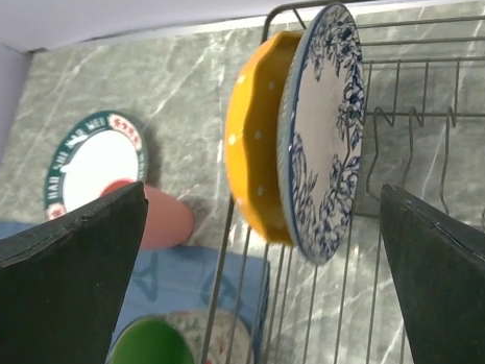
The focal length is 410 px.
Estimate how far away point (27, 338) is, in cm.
8.0
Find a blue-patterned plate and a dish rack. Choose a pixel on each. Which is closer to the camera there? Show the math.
Blue-patterned plate: pixel (321, 114), depth ~ 36.0 cm
Dish rack: pixel (458, 72), depth ~ 43.7 cm
Compare the depths: 36.0 < 43.7
Answer: blue-patterned plate
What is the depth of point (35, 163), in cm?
69.0
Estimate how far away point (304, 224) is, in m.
0.324
